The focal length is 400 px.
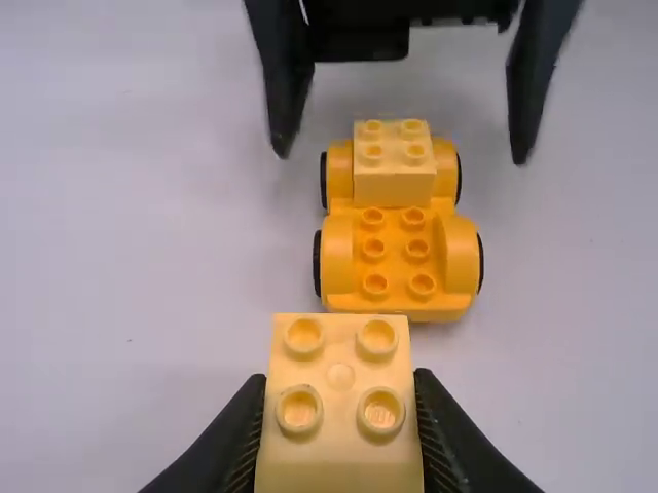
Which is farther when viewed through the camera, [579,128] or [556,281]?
[579,128]

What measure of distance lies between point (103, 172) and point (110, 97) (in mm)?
81

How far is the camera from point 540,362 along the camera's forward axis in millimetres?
145

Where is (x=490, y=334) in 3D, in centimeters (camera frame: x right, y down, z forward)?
(5.8, 3.2, 15.3)

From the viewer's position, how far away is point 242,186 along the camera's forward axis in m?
0.209

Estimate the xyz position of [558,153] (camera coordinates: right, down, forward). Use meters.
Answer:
(0.120, -0.053, 0.216)

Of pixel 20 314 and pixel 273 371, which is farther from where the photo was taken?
pixel 20 314

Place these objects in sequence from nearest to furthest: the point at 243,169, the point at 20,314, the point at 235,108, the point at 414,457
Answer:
the point at 414,457, the point at 20,314, the point at 243,169, the point at 235,108

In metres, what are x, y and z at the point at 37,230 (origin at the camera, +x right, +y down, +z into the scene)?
(-0.148, -0.010, 0.195)

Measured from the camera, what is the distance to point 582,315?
6.15 inches

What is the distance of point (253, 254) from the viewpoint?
0.181m

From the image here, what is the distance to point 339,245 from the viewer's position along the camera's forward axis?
0.460 ft

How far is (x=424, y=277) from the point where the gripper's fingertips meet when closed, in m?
0.060

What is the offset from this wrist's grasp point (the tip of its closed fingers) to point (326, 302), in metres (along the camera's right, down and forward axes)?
(-0.005, -0.016, 0.049)

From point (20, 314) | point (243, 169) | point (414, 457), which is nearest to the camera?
point (414, 457)

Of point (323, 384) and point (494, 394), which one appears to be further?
point (494, 394)

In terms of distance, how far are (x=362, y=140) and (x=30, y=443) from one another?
0.162m

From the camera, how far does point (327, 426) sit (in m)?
0.082

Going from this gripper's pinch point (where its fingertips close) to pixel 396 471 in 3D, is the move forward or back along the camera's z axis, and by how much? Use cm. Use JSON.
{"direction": "back", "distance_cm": 1.8}

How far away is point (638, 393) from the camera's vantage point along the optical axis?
0.137 meters

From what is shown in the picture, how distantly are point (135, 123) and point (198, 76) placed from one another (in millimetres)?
61

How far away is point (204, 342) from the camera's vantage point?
15.5cm

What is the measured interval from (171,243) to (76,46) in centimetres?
24.6

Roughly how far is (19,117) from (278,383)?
0.283m

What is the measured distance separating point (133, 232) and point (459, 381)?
160 mm

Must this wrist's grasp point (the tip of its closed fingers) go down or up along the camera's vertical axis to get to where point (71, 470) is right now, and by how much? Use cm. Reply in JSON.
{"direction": "down", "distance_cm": 3.7}

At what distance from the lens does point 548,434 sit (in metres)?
0.130
